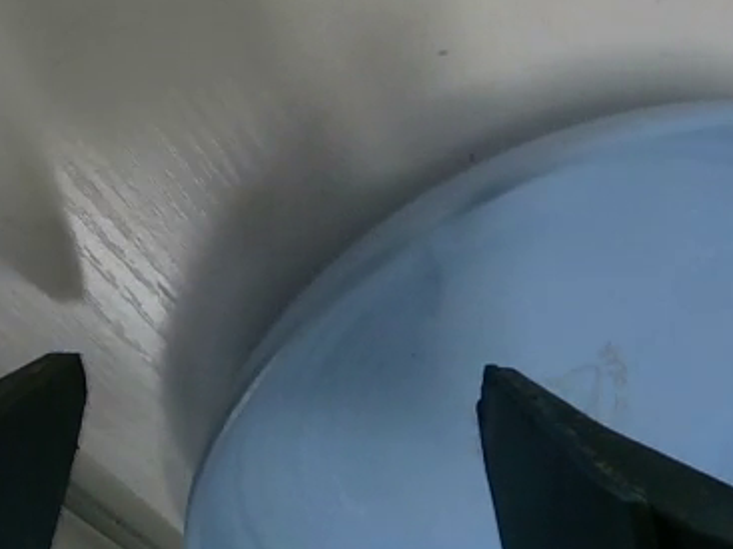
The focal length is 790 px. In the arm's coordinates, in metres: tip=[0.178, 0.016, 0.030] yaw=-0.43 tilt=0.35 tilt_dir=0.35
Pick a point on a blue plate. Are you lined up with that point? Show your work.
Blue plate: at (718, 276)
Where the gripper would land: (273, 368)
Error right in the image ≈ 0.111 m
Error up in the image ≈ -0.007 m (measured in the arm's xy plane; from this camera angle, the point appears above the landing spot)
Image right, in the arm's axes = (cos(yaw), sin(yaw)) = (cos(-0.43), sin(-0.43)) = (0.909, -0.417)
Image up, in the arm's axes = (-sin(yaw), cos(yaw)) = (0.417, 0.909)
Move = error right × image right + error up × image up = 0.111 × (0.909, -0.417) + (-0.007) × (0.417, 0.909) = (0.098, -0.053) m
Target = tip + move = (0.178, 0.016) + (0.098, -0.053) = (0.276, -0.037) m
Length of the move = √(0.098² + (-0.053)²) = 0.111 m
Lined up (within 0.02 m)? 0.111 ≥ 0.02, so no
